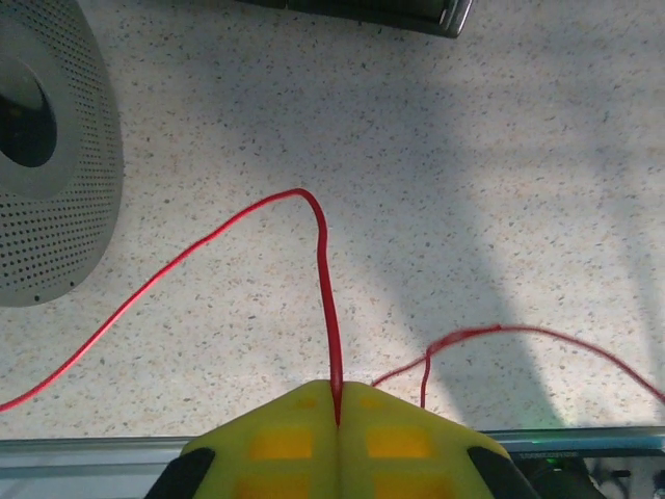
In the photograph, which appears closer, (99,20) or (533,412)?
(99,20)

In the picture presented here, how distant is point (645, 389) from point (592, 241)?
0.132 metres

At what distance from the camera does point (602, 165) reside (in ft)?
1.034

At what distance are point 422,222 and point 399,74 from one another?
0.374ft

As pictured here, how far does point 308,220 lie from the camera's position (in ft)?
1.035

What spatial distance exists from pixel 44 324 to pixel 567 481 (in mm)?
417

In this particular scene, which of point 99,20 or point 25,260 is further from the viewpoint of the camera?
point 99,20

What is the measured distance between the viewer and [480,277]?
0.321 m

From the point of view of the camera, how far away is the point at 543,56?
30.8 cm

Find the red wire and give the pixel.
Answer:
(324, 270)

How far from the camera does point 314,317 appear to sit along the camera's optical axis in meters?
0.321

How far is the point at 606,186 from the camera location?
12.46 inches

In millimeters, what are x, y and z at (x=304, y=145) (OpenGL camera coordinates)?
(-22, 83, -310)

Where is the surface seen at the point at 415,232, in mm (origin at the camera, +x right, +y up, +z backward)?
(63, 17, -317)

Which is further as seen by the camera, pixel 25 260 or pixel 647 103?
pixel 647 103

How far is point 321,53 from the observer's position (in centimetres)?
30.5

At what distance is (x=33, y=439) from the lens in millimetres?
325

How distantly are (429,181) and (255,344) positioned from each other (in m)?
0.187
